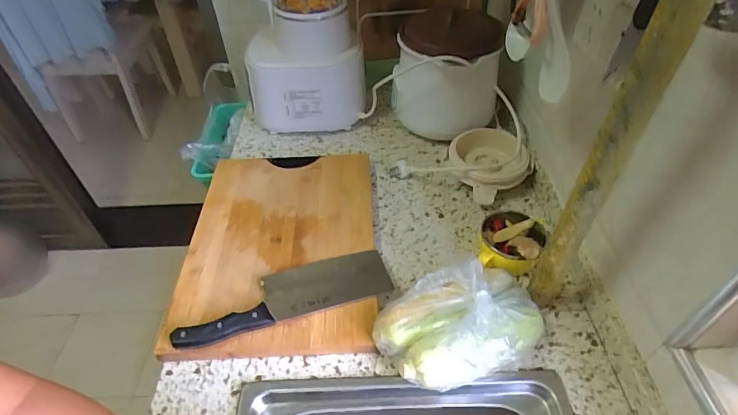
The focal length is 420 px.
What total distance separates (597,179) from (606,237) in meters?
0.209

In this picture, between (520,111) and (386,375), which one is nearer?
(386,375)

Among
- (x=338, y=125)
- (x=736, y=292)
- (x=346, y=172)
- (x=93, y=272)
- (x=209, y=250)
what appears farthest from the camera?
(x=93, y=272)

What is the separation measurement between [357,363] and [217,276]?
244 millimetres

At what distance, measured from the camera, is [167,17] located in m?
2.124

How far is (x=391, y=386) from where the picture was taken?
528 mm

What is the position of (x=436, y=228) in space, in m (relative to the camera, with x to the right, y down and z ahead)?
(0.114, 0.036, 0.714)

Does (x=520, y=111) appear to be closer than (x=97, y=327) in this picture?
Yes

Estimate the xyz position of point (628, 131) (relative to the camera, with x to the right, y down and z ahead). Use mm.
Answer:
(224, -66, 366)

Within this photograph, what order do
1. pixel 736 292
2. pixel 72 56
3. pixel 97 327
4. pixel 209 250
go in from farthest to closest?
pixel 72 56
pixel 97 327
pixel 209 250
pixel 736 292

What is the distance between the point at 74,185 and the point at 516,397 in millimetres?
1565

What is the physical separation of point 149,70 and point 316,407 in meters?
2.562

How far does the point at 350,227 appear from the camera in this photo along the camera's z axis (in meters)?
0.686

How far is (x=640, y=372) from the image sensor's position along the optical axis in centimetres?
49.9

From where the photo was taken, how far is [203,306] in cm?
59.4

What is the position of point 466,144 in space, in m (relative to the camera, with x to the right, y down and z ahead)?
(0.191, -0.124, 0.831)

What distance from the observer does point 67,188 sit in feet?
4.809

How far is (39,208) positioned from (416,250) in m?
1.575

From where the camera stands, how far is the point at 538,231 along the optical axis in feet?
2.185

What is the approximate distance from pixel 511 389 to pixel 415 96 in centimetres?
56.1

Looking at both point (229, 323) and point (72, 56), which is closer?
point (229, 323)

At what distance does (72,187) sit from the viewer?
4.836 ft

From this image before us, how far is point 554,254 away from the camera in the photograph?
50.7 cm
